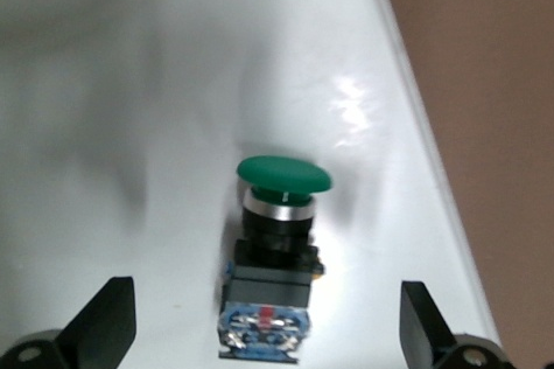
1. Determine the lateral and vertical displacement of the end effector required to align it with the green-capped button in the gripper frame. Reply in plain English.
The in-plane displacement between the gripper axis and the green-capped button amounts to 2 millimetres right and 32 millimetres up.
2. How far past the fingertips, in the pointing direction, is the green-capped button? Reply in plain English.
The forward distance from the fingertips along the gripper's axis to the green-capped button is 40 millimetres.
